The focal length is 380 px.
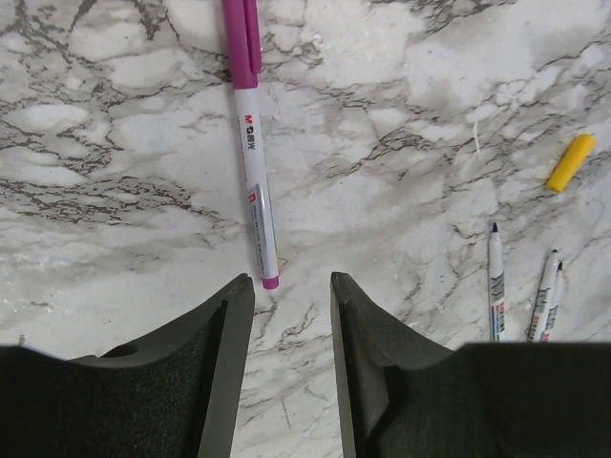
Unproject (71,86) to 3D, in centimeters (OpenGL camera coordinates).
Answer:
(-9.1, 5.7, -14.2)

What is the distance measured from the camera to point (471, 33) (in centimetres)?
20.3

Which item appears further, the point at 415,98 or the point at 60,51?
the point at 415,98

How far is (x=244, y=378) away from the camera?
0.734 feet

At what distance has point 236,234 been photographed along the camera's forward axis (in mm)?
190

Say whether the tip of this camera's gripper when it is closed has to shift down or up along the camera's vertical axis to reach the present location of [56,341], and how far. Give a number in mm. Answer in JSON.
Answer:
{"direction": "down", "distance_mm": 32}

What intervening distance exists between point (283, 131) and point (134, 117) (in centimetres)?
6.6

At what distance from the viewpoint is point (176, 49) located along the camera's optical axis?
151 millimetres

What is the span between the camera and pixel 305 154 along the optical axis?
0.19m

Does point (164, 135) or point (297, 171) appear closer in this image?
point (164, 135)

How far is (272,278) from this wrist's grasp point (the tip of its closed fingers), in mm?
48

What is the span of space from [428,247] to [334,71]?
128mm

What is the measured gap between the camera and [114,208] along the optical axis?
0.535 ft

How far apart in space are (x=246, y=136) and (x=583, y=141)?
239 millimetres

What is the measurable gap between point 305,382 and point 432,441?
21.5 cm

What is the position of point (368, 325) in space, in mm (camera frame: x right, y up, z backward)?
(14, -22, -90)

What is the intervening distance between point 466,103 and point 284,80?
11.3 cm

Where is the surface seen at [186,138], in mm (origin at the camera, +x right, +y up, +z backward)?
(-54, 42, -165)

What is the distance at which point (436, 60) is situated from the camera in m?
0.20

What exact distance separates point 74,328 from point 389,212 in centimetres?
17.5

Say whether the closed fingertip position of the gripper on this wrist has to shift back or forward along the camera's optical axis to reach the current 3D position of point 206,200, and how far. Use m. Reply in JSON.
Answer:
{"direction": "forward", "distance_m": 0.029}

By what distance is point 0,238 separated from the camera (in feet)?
0.49

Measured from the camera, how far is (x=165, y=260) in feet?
0.59

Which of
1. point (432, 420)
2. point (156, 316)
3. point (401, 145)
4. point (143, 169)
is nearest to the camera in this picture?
point (432, 420)

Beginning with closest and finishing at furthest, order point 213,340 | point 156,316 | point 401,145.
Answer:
point 213,340, point 156,316, point 401,145

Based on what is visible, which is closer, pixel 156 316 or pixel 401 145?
pixel 156 316

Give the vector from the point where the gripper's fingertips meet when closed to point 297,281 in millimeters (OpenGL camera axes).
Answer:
(0, -9, -65)
